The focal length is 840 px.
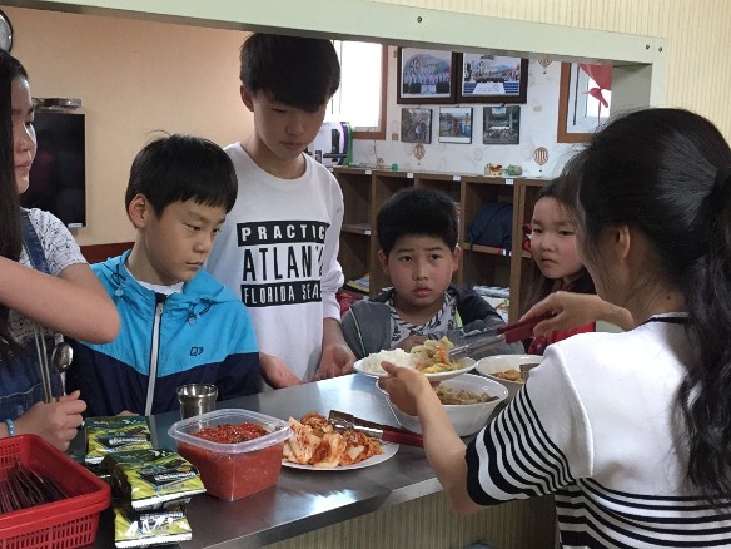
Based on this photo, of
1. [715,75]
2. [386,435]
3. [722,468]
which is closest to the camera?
[722,468]

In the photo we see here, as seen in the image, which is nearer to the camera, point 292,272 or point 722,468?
point 722,468

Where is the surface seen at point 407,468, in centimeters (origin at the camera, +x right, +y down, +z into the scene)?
(6, 29, 127)

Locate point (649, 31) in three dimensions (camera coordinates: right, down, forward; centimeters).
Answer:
(54, -46, 161)

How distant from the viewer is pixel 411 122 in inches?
221

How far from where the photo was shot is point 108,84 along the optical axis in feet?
16.6

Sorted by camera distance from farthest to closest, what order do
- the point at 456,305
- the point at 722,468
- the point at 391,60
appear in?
the point at 391,60, the point at 456,305, the point at 722,468

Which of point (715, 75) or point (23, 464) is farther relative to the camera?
point (715, 75)

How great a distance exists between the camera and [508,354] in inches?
74.2

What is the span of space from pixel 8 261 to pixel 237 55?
4870 millimetres

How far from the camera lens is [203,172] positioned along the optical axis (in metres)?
1.62

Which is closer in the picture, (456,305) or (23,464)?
(23,464)

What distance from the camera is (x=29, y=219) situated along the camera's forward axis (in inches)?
49.9

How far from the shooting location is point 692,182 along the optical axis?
94 centimetres

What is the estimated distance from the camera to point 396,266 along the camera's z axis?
215 cm

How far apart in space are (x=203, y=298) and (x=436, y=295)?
66cm

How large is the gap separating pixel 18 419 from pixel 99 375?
0.48 m

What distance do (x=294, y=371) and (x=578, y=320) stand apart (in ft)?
2.38

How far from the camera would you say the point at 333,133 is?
6.02 meters

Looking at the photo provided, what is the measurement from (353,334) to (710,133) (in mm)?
1279

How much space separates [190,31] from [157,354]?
421 cm

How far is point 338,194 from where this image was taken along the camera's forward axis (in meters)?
2.19

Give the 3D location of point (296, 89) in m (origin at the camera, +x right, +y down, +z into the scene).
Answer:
(-0.16, -0.42, 1.91)
